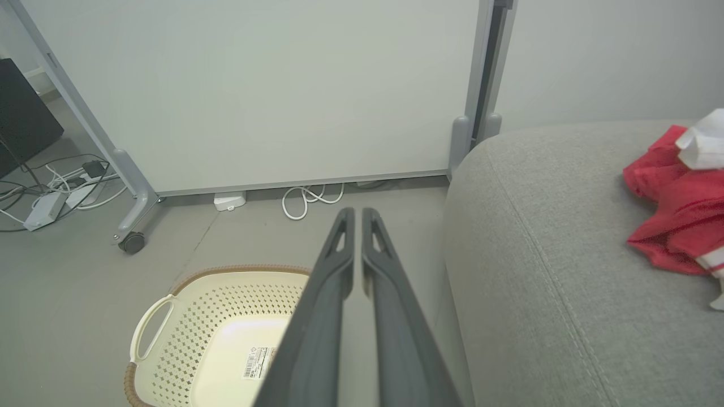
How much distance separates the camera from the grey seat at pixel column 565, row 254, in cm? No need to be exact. 24 cm.
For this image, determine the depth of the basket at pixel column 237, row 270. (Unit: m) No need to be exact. 0.51 m.
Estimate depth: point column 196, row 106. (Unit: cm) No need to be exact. 68 cm.
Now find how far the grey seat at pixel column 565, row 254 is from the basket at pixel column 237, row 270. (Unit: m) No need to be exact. 0.49 m.
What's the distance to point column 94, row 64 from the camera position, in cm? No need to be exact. 61 cm.
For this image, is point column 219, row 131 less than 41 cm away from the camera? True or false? False.
